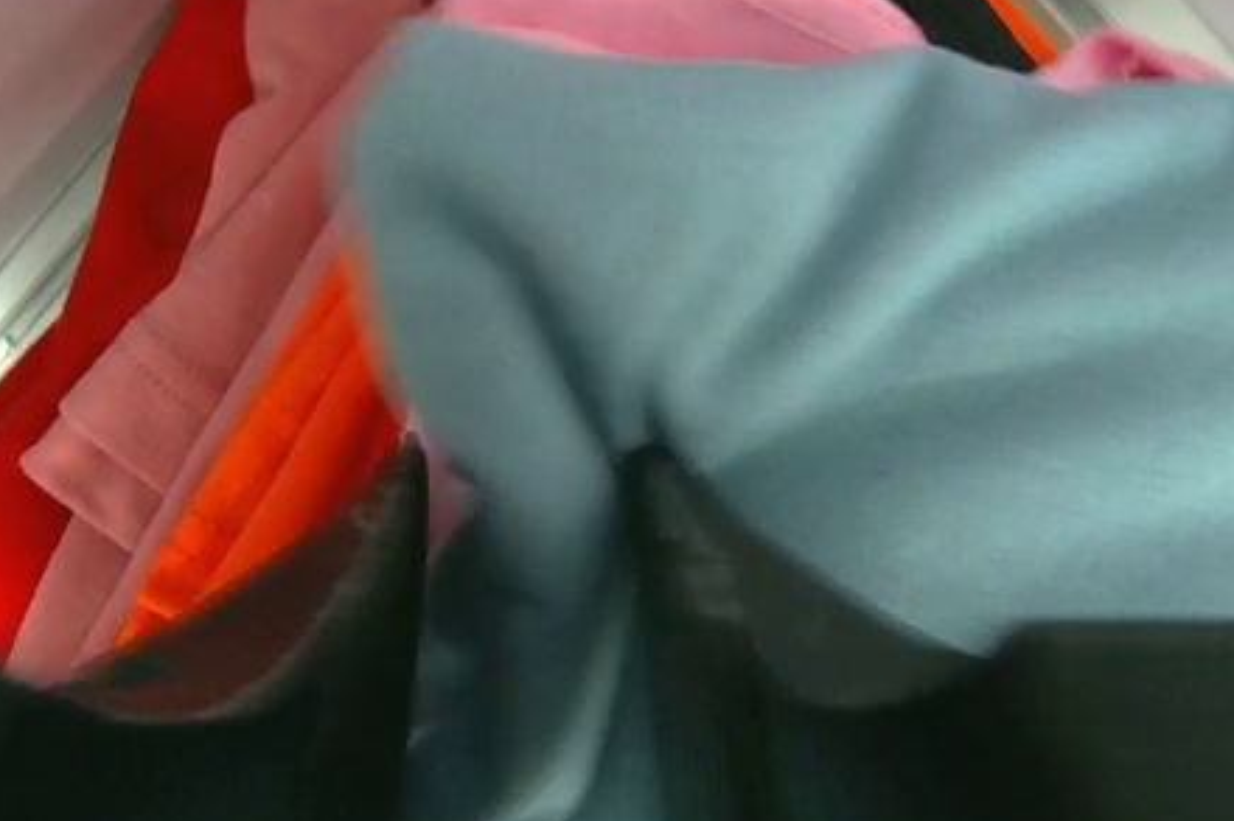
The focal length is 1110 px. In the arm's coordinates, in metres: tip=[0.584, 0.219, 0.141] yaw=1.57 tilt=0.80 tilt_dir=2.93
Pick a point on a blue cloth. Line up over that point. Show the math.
Blue cloth: pixel (1016, 348)
Spot straight below the gripper: (541, 463)
Gap right in the image ≈ 0.056 m
Gap up in the image ≈ 0.017 m
Image right, in the arm's axes = (cos(yaw), sin(yaw)) = (cos(1.57), sin(1.57)) = (0.001, 1.000)
Image up, in the arm's axes = (-sin(yaw), cos(yaw)) = (-1.000, 0.001)
Move = gap right × image right + gap up × image up = 0.056 × (0.001, 1.000) + 0.017 × (-1.000, 0.001) = (-0.017, 0.056) m
Target = tip + move = (0.584, 0.219) + (-0.017, 0.056) = (0.567, 0.275) m
Length of the move = √((-0.017)² + 0.056²) = 0.059 m
Lined up before the move (within 0.02 m)? 0.059 ≥ 0.02, so no
